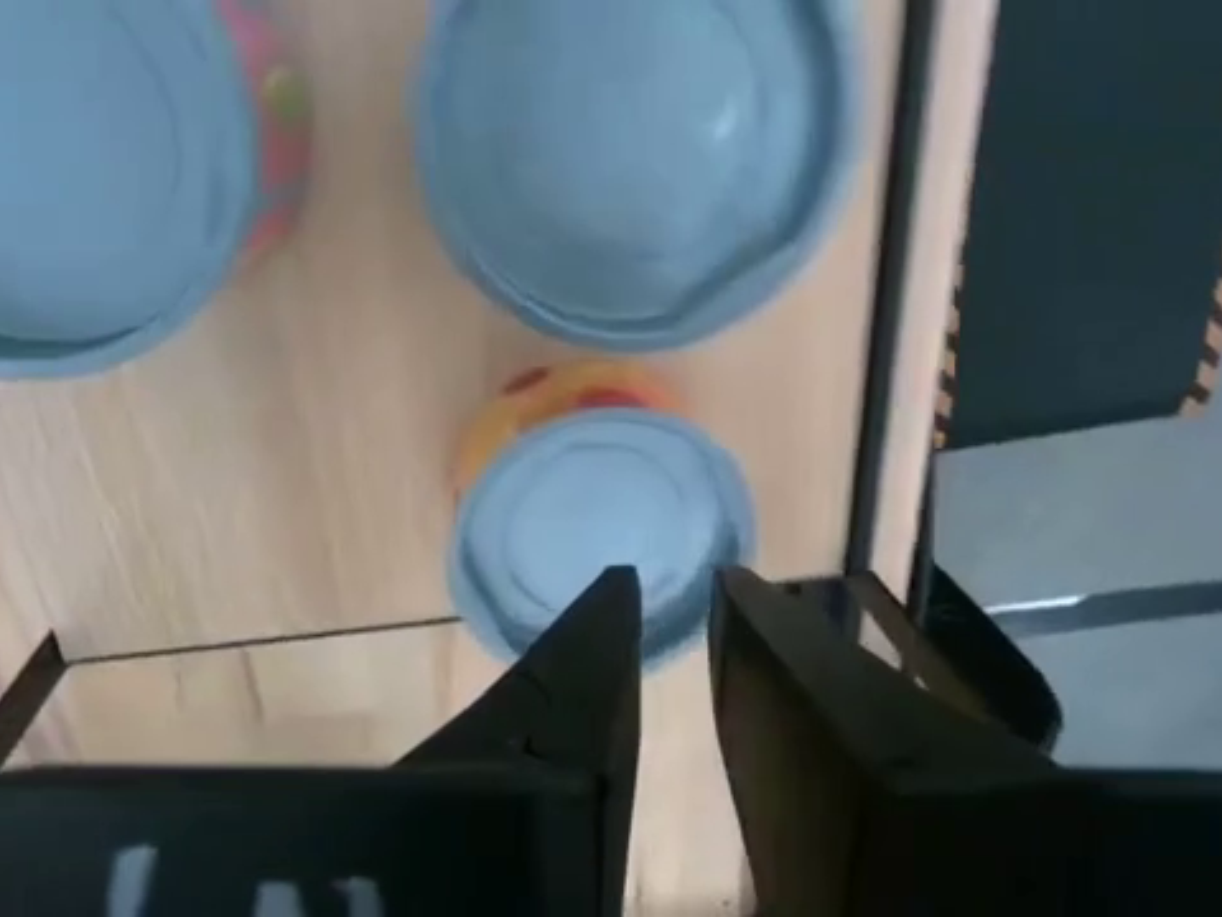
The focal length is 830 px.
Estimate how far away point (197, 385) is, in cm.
17.6
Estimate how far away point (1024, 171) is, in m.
1.09
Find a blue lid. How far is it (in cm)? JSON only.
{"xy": [614, 487], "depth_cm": 17.3}
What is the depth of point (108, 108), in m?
0.11
